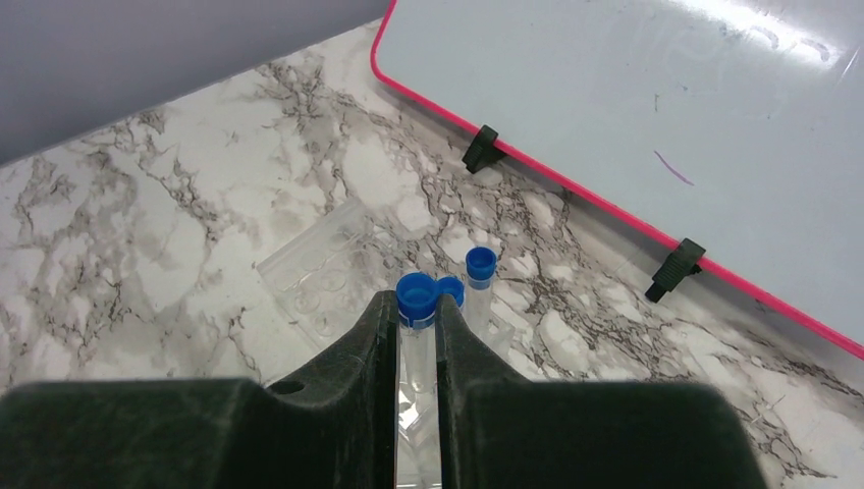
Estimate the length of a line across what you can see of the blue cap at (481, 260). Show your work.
Real size ≈ 1.5 cm
Edges: (481, 247), (481, 280)
Size in pixels = 280 - 247 = 33 px
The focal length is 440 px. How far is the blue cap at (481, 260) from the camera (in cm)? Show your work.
Depth = focal length × real size / size in pixels = 440 × 1.5 / 33 = 20.0 cm
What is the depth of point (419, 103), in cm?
39.1
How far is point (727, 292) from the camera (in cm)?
27.6
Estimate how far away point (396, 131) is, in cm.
37.1
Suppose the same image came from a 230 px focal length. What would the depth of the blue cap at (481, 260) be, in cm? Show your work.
Depth = focal length × real size / size in pixels = 230 × 1.5 / 33 = 10.5 cm
